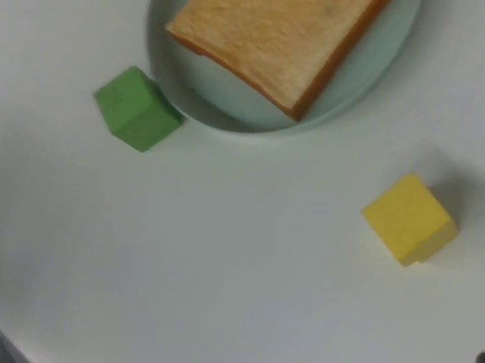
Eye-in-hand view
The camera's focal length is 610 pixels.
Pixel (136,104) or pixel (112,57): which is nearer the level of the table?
Pixel (112,57)
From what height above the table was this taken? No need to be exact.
Around 13 in
